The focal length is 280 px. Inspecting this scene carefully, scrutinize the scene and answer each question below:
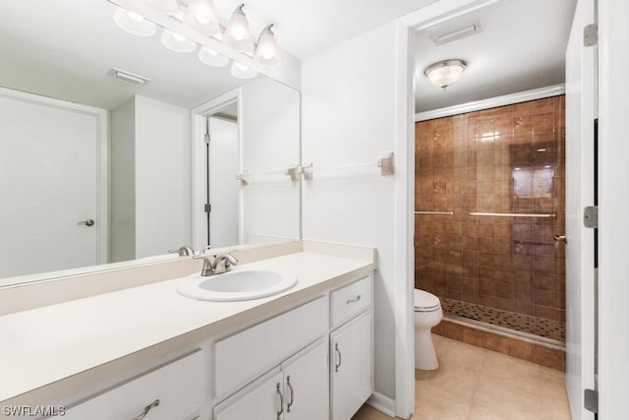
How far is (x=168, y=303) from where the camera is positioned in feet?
3.06

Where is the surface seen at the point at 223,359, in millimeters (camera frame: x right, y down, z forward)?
(-262, 430, 809)

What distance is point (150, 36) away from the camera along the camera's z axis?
122cm

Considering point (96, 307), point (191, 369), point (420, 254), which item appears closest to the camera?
point (191, 369)

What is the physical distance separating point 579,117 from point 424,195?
1749 millimetres

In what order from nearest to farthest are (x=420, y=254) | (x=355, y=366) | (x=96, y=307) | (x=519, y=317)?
(x=96, y=307)
(x=355, y=366)
(x=519, y=317)
(x=420, y=254)

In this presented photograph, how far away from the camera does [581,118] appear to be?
1139mm

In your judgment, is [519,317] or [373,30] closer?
[373,30]

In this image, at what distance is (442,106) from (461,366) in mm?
2256

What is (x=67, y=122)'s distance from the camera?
1014 millimetres

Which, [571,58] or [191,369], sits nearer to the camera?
[191,369]

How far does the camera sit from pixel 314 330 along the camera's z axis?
114 cm

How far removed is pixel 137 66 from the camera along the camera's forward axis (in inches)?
46.9

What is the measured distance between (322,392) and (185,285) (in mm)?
718

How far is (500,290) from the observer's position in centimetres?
246

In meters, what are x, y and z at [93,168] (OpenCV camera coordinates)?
(-0.85, -0.16, 1.08)

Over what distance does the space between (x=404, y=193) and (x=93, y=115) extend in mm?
1387

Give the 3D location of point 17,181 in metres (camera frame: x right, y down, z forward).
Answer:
(-0.97, -0.09, 0.92)

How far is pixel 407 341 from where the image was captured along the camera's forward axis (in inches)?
57.7

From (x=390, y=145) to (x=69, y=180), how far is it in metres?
1.41

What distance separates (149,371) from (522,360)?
248cm

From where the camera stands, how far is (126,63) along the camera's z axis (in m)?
1.16

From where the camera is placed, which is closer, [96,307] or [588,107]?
[96,307]
